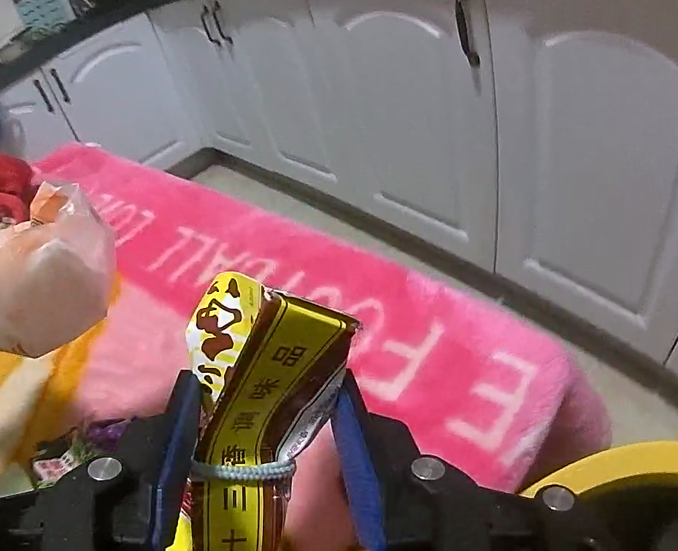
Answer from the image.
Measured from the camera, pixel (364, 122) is 89.1 cm away.
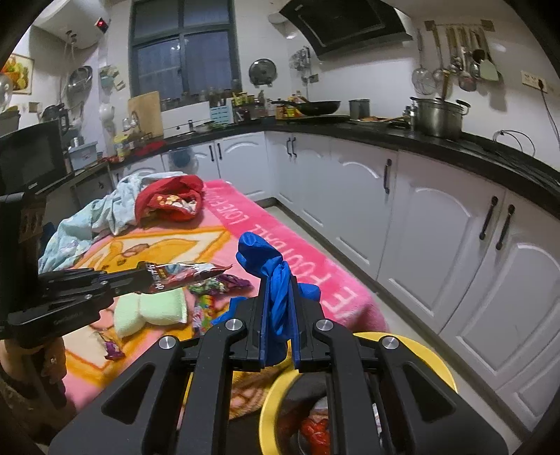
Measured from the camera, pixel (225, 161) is 155.4 cm away.
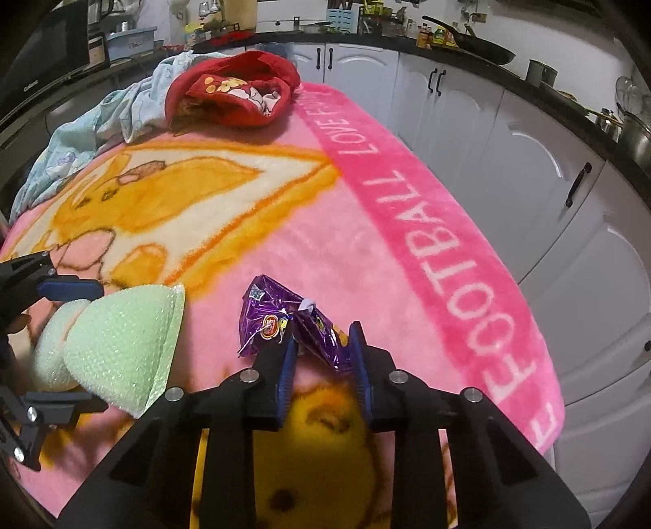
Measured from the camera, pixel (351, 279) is 16.3 cm away.
